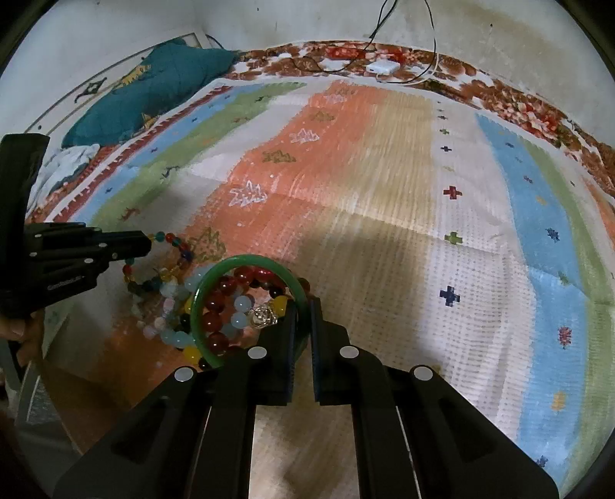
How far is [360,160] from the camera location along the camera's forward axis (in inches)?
9.54

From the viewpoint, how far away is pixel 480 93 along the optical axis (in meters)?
0.393

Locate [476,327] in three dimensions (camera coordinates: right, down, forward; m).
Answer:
(0.114, 0.051, 0.123)

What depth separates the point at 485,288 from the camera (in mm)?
137

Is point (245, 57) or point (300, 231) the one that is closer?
point (300, 231)

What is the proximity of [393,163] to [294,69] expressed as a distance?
0.556 metres

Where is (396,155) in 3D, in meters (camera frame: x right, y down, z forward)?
(0.104, -0.113, 0.246)

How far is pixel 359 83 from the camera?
42.0cm

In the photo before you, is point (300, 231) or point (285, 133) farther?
point (285, 133)

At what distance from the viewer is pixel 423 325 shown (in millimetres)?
132

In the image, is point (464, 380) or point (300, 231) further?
point (300, 231)

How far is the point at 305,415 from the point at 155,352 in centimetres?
11.1

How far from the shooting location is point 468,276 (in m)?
0.146

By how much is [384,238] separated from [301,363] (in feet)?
0.357

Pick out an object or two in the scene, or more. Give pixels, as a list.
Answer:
- green bangle (215, 276)

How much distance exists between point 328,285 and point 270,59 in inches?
32.75

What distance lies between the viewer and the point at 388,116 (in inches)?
12.32

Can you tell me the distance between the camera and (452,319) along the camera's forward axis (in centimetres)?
13.0
